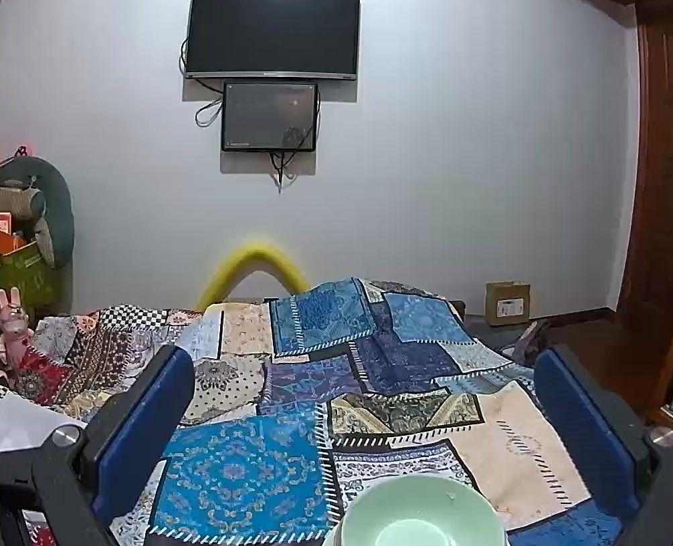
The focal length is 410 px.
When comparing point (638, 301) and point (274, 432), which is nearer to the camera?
point (274, 432)

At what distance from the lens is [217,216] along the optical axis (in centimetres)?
175.3

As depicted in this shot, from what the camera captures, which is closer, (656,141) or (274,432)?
(274,432)

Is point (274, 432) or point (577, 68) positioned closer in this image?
point (274, 432)

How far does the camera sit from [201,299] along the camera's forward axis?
1830 millimetres

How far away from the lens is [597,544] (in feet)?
1.05

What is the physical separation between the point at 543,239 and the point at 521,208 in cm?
24.3

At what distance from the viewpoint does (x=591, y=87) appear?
1.82 meters

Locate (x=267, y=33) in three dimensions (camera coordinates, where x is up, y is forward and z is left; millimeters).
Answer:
(989, 1488, 304)

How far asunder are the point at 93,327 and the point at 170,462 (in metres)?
0.77

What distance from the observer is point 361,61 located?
64.61 inches

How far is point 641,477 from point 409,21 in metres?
1.97

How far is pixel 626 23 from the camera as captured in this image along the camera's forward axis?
171.7 cm

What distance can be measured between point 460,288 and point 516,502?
5.490 feet

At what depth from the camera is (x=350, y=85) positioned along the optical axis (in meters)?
1.67

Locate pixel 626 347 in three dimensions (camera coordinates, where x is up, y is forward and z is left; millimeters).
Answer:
(-475, 1904, -1640)

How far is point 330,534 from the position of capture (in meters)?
0.37
